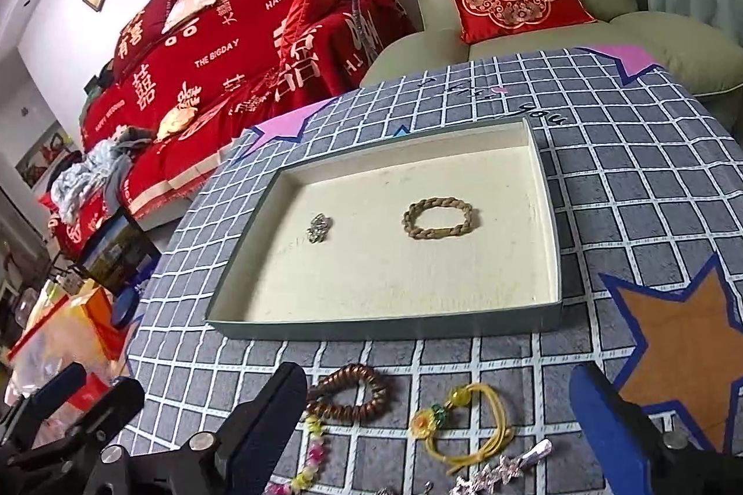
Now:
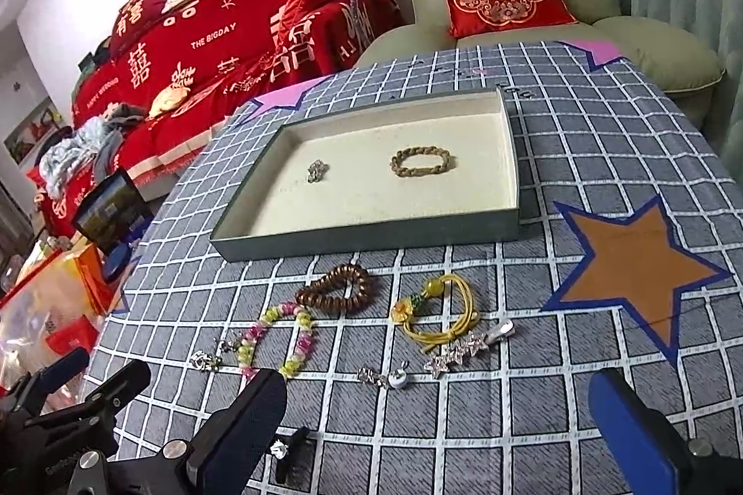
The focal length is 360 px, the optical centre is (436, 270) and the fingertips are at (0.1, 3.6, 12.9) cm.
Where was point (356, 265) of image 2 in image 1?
[368, 365]
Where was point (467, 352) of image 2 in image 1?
[499, 480]
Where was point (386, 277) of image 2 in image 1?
[403, 378]
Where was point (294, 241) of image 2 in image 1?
[296, 329]
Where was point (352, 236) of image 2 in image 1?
[361, 326]
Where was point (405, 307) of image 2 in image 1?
[427, 421]
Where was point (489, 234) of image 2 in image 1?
[524, 323]
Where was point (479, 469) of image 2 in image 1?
out of view
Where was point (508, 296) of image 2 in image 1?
[547, 407]
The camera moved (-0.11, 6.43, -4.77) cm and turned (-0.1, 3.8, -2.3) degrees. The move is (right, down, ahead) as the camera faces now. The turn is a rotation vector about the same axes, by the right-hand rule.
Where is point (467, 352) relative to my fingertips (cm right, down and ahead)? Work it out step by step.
In image 1: (499, 480)
Lens distortion: too large to triangulate
Depth ≈ 22.6 cm
Right of the camera = (x - centre x) * depth / focal length = (467 - 436) * 22.6 / 360 = 1.9 cm
Down from the camera = (y - centre y) * depth / focal length = (352 - 270) * 22.6 / 360 = 5.1 cm
From the fingertips = (right, down, depth) - fingertips = (1.9, 5.1, 22.6) - (0.1, 3.6, 12.9) = (1.8, 1.5, 9.7) cm
Between the fingers? no
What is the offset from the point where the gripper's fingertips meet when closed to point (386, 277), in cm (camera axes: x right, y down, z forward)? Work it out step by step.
In image 1: (403, 378)
Lens distortion: small
Corrected for the turn = (403, 378) rotated by (0.1, -3.8, 2.3) degrees = (374, 376)
Parallax in y = 376 - 277 = 99 px
Pixels from centre = 376 - 270 = 106 px
Depth = (focal length * move down - pixels from centre * move ahead) / parallax = (360 * 6.43 - 106 * (-4.77)) / 99 = (2314.8 - (-505.62)) / 99 = 2820.42 / 99 = 28.5 cm
Right of the camera = (x - centre x) * depth / focal length = (386 - 436) * 28.5 / 360 = -4.0 cm
Down from the camera = (y - centre y) * depth / focal length = (277 - 270) * 28.5 / 360 = 0.6 cm
From the fingertips = (right, down, depth) - fingertips = (-4.0, 0.6, 28.5) - (0.1, 3.6, 12.9) = (-4.1, -3.0, 15.6) cm
Between the fingers? no
